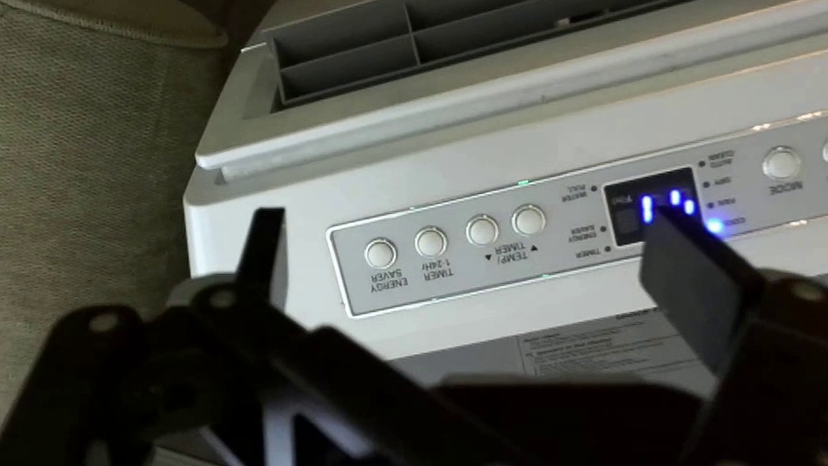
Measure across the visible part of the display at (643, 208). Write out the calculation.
Actual size ≈ 4.0 cm
Opposite edges: (610, 216), (697, 196)
Size in pixels = √((697 - 610)² + (216 - 196)²) = 89 px
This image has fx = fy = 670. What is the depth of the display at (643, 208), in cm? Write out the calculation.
Depth = focal length · actual size / size in pixels = 670 · 4.0 / 89 = 30.1 cm
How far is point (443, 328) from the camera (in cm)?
34.4
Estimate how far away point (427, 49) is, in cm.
38.0
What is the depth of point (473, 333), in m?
0.34
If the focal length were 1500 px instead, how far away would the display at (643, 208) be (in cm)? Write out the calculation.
Depth = focal length · actual size / size in pixels = 1500 · 4.0 / 89 = 67.4 cm
